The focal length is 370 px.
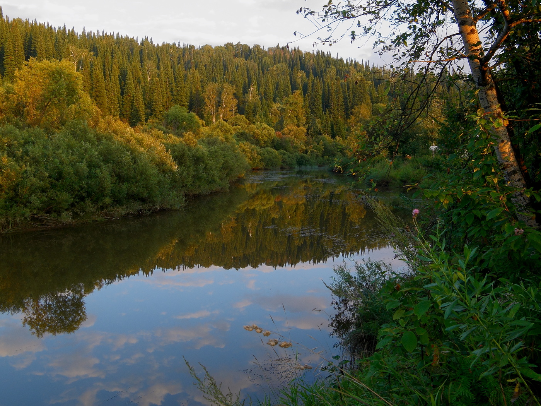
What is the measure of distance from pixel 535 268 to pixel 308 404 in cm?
199

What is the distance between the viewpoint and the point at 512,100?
375 cm

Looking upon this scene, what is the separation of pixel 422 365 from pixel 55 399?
14.7ft

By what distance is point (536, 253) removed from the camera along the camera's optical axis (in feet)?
8.17

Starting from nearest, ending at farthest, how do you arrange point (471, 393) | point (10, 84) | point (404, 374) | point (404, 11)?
point (471, 393) → point (404, 374) → point (404, 11) → point (10, 84)

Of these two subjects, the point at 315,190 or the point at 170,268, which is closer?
the point at 170,268

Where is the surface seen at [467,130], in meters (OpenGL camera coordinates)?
(2.10, 0.77, -3.94)

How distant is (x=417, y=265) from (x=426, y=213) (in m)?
3.40

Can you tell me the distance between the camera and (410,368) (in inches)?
101

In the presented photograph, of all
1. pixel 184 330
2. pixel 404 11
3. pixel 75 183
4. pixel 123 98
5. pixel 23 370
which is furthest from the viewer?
pixel 123 98

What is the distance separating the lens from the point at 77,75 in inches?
1134

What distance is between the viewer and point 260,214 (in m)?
17.8

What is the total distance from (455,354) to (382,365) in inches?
17.8

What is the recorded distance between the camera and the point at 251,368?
16.5 ft

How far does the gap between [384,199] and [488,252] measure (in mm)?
17633

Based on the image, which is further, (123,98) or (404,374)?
(123,98)

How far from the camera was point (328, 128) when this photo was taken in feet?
256

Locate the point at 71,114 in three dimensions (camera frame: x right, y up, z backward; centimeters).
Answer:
(-1284, 569, -2382)

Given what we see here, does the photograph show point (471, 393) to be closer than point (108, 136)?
Yes

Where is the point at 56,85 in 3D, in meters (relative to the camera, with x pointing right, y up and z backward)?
(-15.05, 8.25, -25.96)

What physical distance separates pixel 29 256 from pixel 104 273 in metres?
2.72

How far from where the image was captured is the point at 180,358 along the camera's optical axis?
17.9ft

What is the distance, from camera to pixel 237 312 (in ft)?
23.0
